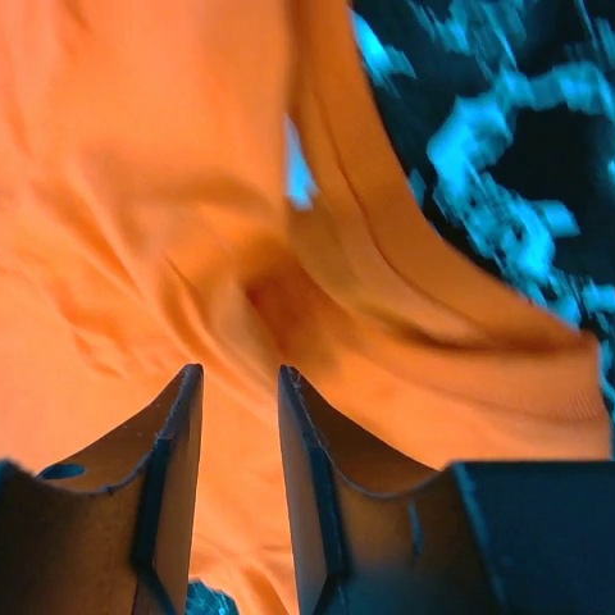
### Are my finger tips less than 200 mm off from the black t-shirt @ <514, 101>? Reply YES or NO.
YES

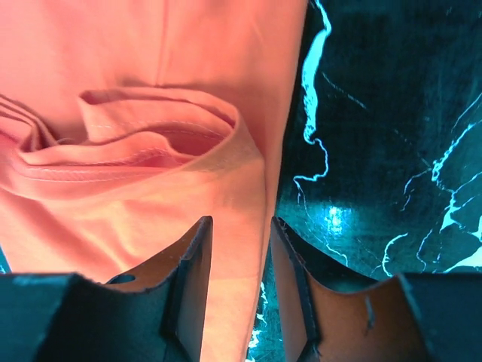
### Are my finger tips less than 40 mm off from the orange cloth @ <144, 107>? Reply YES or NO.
NO

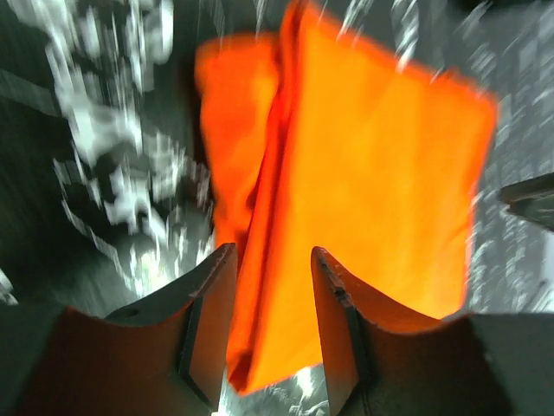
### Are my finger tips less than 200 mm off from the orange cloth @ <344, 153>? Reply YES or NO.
YES

